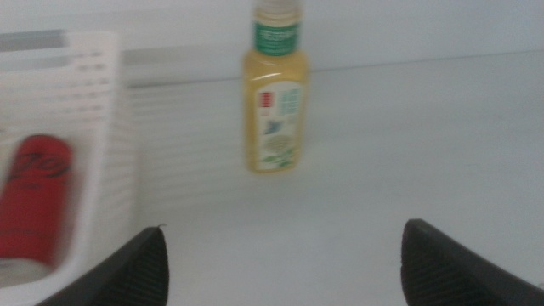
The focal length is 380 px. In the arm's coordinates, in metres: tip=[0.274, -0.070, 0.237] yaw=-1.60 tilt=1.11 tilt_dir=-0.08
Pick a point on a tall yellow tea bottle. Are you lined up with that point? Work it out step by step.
Tall yellow tea bottle: at (274, 101)
Spot straight below the gripper: below the image
Offset right in the image ≈ 0.010 m
Offset up in the image ≈ 0.221 m
Image right, in the arm's axes = (cos(yaw), sin(yaw)) = (cos(-1.60), sin(-1.60)) = (-0.029, -1.000)
Image up, in the arm's axes = (-sin(yaw), cos(yaw)) = (1.000, -0.029)
Move = offset right × image right + offset up × image up = 0.010 × (-0.029, -1.000) + 0.221 × (1.000, -0.029) = (0.221, -0.016) m
Target = tip + move = (0.274, -0.070) + (0.221, -0.016) = (0.495, -0.086) m
Length of the move = √(0.221² + (-0.016)²) = 0.222 m
Lined up (within 0.02 m)? 0.222 ≥ 0.02, so no
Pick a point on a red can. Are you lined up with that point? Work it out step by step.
Red can: at (35, 200)
Spot straight below the gripper: below the image
Offset right in the image ≈ -0.186 m
Offset up in the image ≈ 0.133 m
Image right, in the arm's axes = (cos(yaw), sin(yaw)) = (cos(-1.60), sin(-1.60)) = (-0.029, -1.000)
Image up, in the arm's axes = (-sin(yaw), cos(yaw)) = (1.000, -0.029)
Move = offset right × image right + offset up × image up = -0.186 × (-0.029, -1.000) + 0.133 × (1.000, -0.029) = (0.138, 0.182) m
Target = tip + move = (0.274, -0.070) + (0.138, 0.182) = (0.412, 0.112) m
Length of the move = √(0.138² + 0.182²) = 0.228 m
Lined up (within 0.02 m)? 0.228 ≥ 0.02, so no
